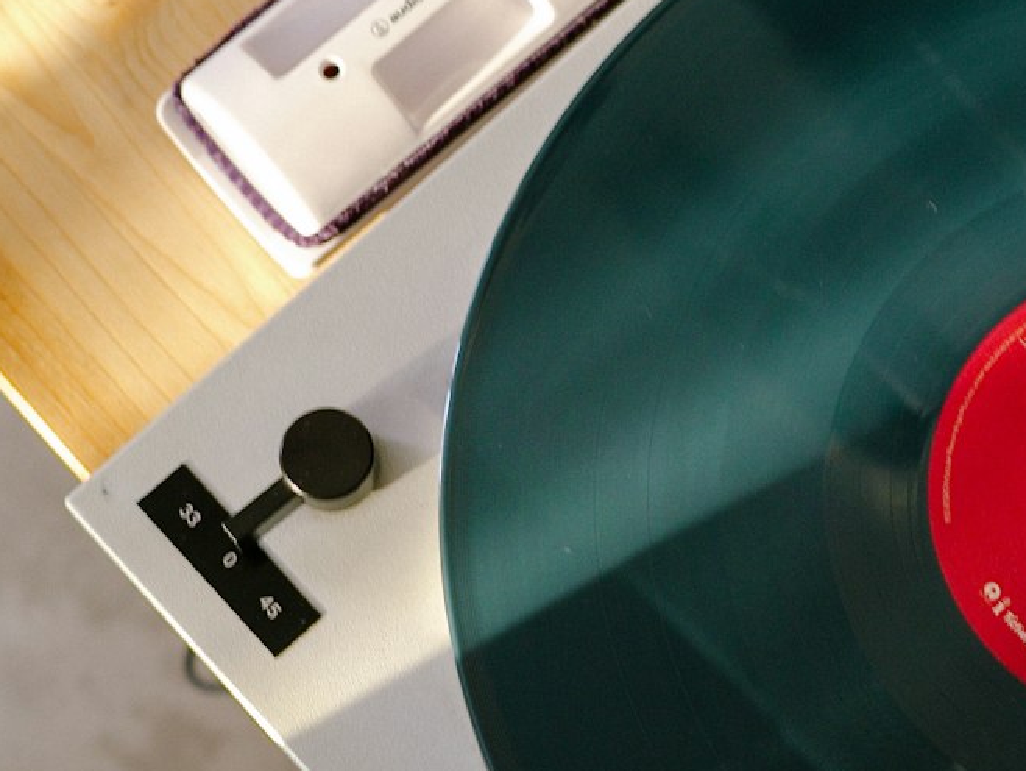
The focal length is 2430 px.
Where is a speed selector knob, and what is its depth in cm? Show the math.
Pixel: (315, 470)
Edge pixels: (236, 536), (367, 428)
Size in the image = √((367 − 236)² + (536 − 428)²) = 170 px
Actual size ≈ 3.6 cm
Distance = focal length × actual size ÷ size in the image = 2430 × 3.6 ÷ 170 = 51.5 cm
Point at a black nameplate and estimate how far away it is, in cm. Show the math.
Pixel: (228, 559)
Edge pixels: (158, 484), (298, 639)
Size in the image = √((298 − 158)² + (639 − 484)²) = 209 px
Actual size ≈ 4.4 cm
Distance = focal length × actual size ÷ size in the image = 2430 × 4.4 ÷ 209 = 51.2 cm
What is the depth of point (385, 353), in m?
0.52
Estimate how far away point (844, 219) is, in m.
0.51
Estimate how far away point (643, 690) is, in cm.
49.0
